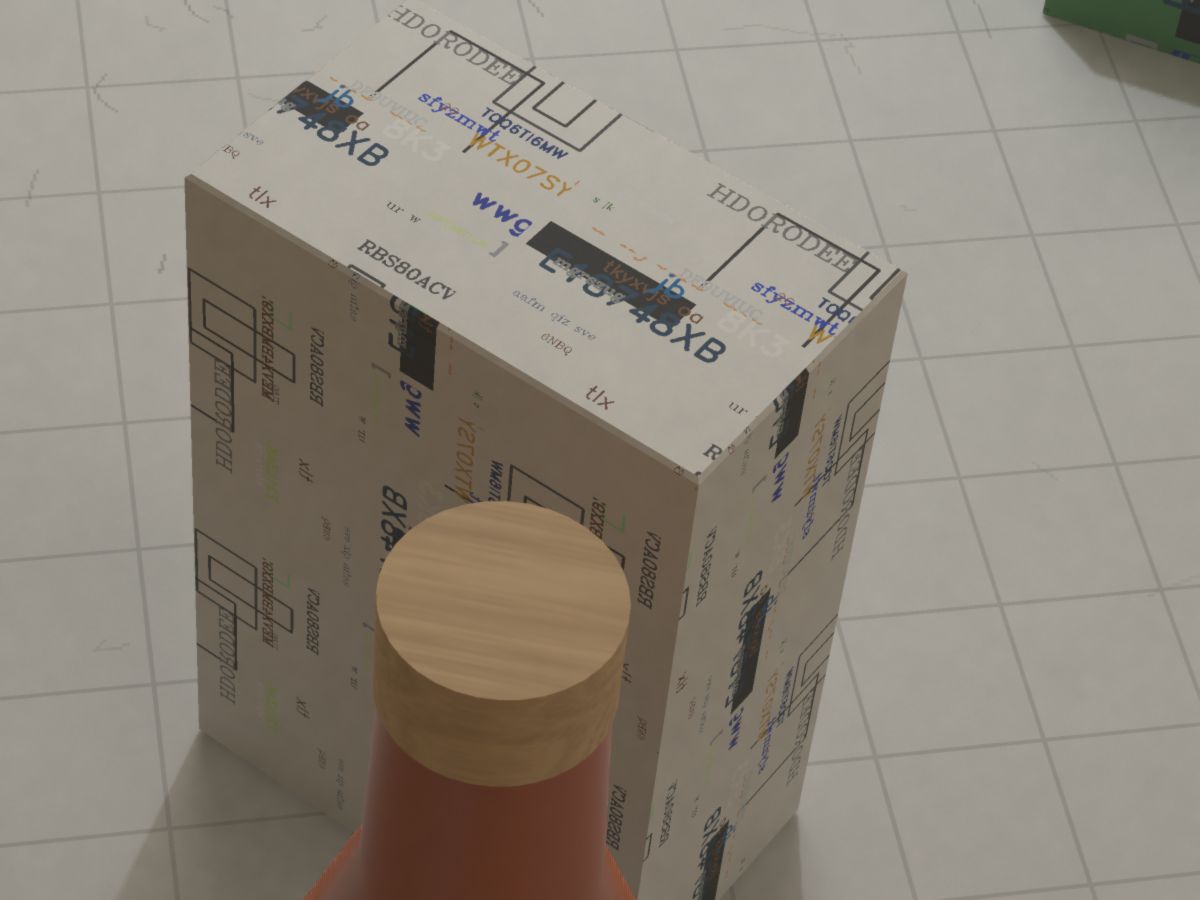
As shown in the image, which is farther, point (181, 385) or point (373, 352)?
point (181, 385)

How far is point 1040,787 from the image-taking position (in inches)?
26.27

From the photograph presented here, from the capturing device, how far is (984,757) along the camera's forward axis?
671mm

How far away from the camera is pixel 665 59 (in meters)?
0.802

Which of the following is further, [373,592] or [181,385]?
[181,385]

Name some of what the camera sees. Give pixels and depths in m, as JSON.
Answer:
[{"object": "box", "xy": [537, 362], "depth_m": 0.525}]

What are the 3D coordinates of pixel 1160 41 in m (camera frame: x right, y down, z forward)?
(0.137, -0.100, 0.814)

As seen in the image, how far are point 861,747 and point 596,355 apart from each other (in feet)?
0.560

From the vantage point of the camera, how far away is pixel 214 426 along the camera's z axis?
1.930 feet

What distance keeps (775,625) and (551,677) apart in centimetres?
20.0

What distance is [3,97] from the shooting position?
2.547 ft

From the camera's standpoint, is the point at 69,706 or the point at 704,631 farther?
the point at 69,706

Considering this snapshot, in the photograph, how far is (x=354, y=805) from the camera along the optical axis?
64.0 centimetres

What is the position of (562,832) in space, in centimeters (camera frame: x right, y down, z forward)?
(-0.5, 4.7, 40.8)

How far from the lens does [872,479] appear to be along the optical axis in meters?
0.718

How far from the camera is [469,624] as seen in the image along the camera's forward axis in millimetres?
390

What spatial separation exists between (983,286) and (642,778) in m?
0.225

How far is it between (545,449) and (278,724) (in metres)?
0.132
